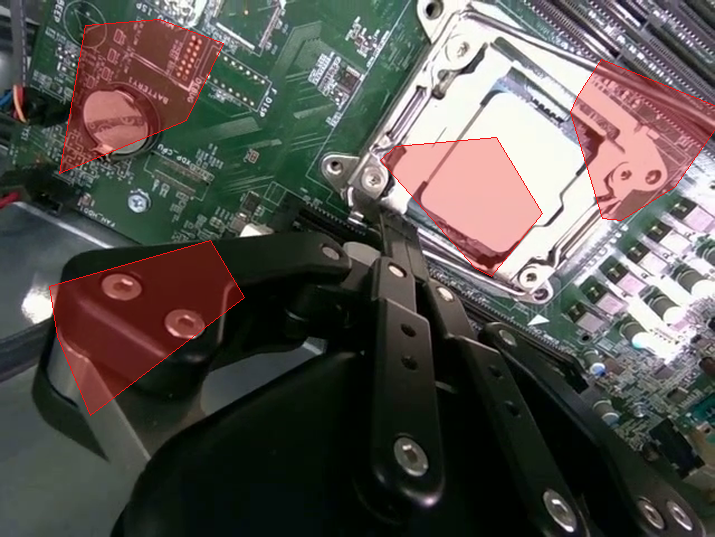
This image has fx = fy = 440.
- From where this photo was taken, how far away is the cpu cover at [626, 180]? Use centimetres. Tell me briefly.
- Roughly 14.6 cm.
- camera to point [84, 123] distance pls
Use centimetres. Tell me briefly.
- Looks like 13.9 cm.
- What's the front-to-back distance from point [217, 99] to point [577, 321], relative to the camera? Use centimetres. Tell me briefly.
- About 3.4 cm.
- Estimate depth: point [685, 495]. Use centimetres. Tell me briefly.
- Depth: 19.4 cm.
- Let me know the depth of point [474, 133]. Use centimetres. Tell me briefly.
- Depth: 13.7 cm.
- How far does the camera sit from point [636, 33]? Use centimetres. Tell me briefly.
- 12.9 cm.
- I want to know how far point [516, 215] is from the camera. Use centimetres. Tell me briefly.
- About 15.1 cm.
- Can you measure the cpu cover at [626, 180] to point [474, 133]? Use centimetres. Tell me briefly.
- Roughly 5.6 cm in a straight line.
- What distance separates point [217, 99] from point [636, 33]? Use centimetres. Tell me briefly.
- The distance is about 12.8 cm.
